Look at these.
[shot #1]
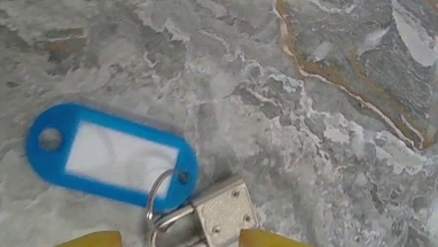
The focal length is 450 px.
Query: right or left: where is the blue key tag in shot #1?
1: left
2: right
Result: 1
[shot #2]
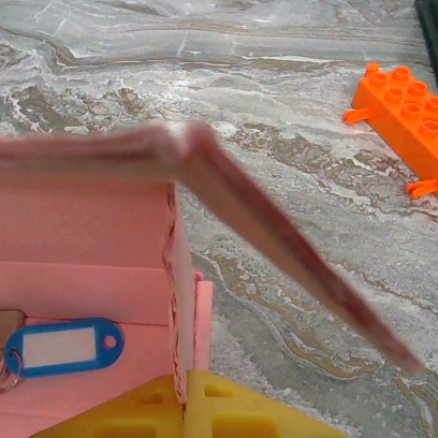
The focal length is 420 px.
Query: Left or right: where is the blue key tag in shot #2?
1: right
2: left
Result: 2
